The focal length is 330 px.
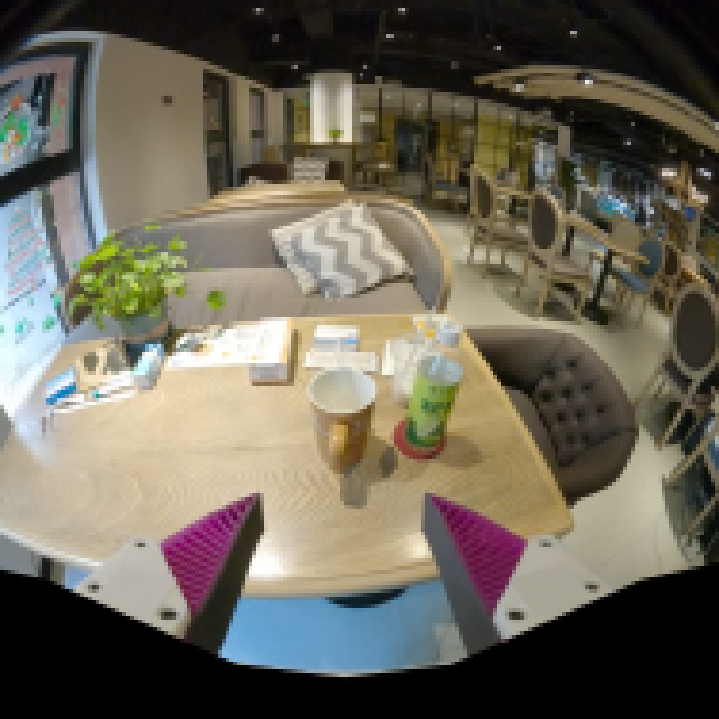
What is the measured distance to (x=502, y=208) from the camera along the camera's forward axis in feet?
12.79

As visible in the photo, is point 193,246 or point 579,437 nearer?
point 579,437

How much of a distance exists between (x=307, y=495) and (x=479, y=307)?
2.31 m

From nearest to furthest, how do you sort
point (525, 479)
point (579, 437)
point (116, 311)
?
point (525, 479), point (116, 311), point (579, 437)

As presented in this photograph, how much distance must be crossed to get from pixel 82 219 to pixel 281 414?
193.4 centimetres

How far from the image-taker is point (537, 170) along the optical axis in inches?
204.76

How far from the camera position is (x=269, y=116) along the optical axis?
4.62 m

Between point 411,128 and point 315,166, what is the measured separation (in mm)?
2905

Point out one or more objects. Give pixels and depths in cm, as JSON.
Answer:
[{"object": "counter", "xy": [147, 464], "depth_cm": 45.3}]

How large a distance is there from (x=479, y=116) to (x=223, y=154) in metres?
4.67

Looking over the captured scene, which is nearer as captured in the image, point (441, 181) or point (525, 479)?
point (525, 479)

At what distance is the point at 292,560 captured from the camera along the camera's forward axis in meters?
0.36

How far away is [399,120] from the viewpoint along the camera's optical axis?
16.245 feet

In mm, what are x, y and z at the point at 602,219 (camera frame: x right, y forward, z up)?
(4855, 4809, 2826)

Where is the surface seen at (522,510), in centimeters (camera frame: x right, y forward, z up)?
(24.8, 42.3, -22.4)

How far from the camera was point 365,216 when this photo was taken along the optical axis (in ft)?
4.72

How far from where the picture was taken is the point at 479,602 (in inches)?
2.67

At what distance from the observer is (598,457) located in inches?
24.25
